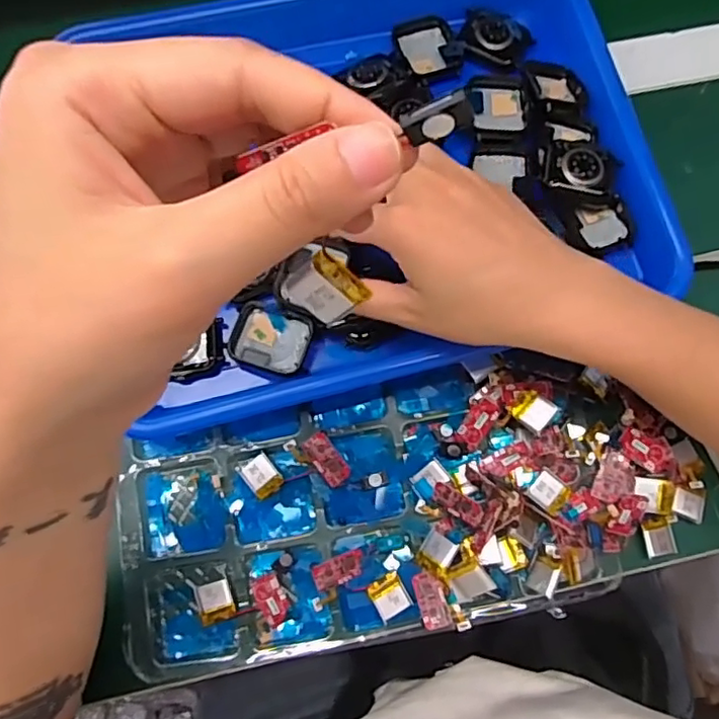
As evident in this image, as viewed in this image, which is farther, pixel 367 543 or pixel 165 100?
pixel 367 543

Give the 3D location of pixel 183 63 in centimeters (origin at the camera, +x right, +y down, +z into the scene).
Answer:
(-3.5, -6.0, 13.1)

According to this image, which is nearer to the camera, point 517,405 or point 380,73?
point 517,405

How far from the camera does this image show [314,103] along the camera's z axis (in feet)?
0.445

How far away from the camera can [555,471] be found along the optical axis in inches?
12.84

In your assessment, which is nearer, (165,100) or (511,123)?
(165,100)

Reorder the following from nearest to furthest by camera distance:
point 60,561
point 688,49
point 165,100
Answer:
point 165,100 → point 60,561 → point 688,49

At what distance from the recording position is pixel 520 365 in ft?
1.114

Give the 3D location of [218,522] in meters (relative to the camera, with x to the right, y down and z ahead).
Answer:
(-0.077, 0.090, 0.329)

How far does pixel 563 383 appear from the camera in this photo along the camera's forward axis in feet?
1.073

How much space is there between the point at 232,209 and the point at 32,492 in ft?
0.313

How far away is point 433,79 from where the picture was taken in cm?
38.3

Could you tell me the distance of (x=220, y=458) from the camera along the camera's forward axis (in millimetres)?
338

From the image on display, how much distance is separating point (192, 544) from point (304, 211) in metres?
0.256

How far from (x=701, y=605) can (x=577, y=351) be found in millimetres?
516

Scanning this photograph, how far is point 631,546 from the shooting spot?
0.323 metres

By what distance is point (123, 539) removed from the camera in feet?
1.066

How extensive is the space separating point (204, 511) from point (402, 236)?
0.183 metres

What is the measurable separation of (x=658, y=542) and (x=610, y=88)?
26.6 centimetres

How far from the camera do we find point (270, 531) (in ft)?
1.070

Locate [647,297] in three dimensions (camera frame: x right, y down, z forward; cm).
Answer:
(13.6, -2.9, 28.0)

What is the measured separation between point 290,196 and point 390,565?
245 millimetres

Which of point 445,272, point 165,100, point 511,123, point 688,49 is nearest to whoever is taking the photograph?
point 165,100
